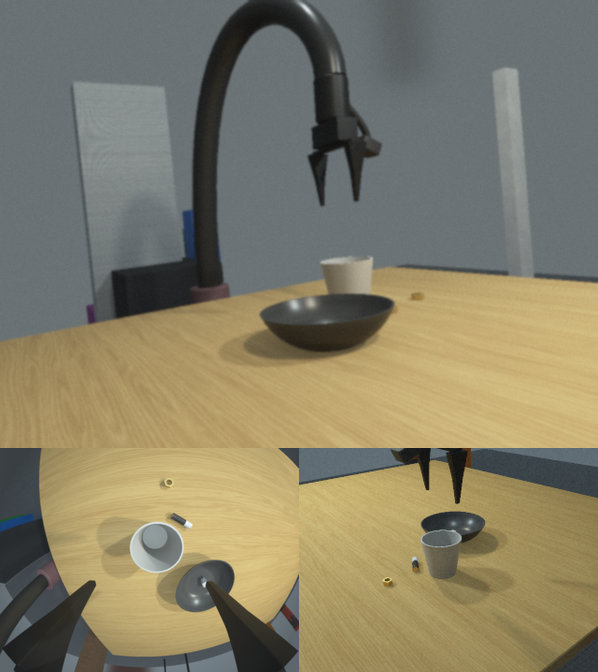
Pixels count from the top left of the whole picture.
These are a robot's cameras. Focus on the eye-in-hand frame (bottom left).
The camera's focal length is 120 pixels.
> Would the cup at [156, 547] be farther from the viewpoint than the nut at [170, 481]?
Yes
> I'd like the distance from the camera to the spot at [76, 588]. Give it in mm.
336 mm
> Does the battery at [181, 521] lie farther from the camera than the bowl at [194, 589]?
No
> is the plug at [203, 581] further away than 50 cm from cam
No
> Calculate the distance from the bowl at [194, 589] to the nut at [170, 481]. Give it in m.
0.297 m
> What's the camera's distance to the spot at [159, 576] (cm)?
31.2 cm
